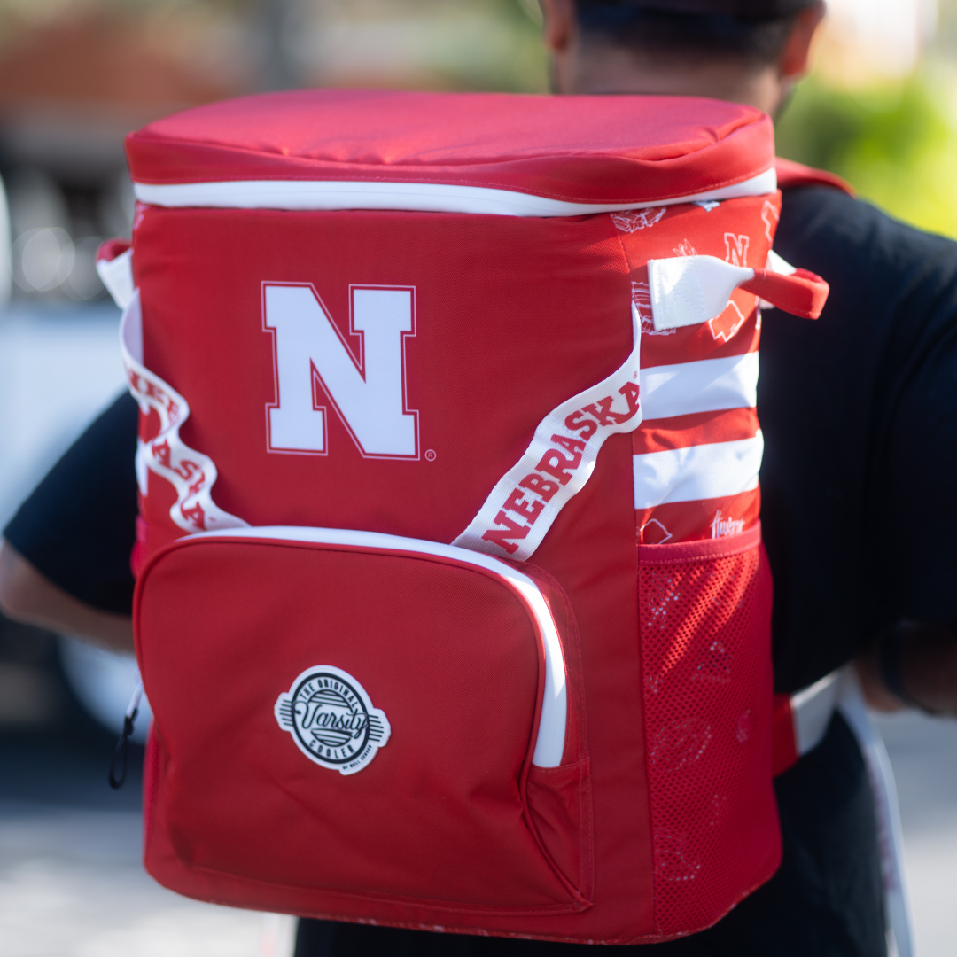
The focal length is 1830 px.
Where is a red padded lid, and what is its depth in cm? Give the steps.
Pixel: (466, 143)
Edge pixels: (127, 143), (773, 147)
Apparent size = √((773 − 127)² + (147 − 143)²) = 646 px
Physical size ≈ 32.8 cm
Distance = focal length × physical size ÷ apparent size = 1830 × 32.8 ÷ 646 = 92.9 cm
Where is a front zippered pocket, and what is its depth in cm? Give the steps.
Pixel: (365, 719)
Edge pixels: (139, 643), (587, 800)
Apparent size = √((587 − 139)² + (800 − 643)²) = 475 px
Physical size ≈ 23.9 cm
Distance = focal length × physical size ÷ apparent size = 1830 × 23.9 ÷ 475 = 92.1 cm
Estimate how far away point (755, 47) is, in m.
1.029
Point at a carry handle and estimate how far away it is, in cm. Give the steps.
Pixel: (717, 287)
Edge pixels: (649, 289), (828, 287)
Apparent size = √((828 − 649)² + (289 − 287)²) = 179 px
Physical size ≈ 8.7 cm
Distance = focal length × physical size ÷ apparent size = 1830 × 8.7 ÷ 179 = 88.9 cm
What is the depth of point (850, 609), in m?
1.003
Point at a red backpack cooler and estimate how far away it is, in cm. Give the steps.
Pixel: (455, 505)
Edge pixels: (431, 97), (478, 930)
Apparent size = √((478 − 431)² + (930 − 97)²) = 834 px
Physical size ≈ 41.8 cm
Distance = focal length × physical size ÷ apparent size = 1830 × 41.8 ÷ 834 = 91.7 cm
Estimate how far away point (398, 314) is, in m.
0.902
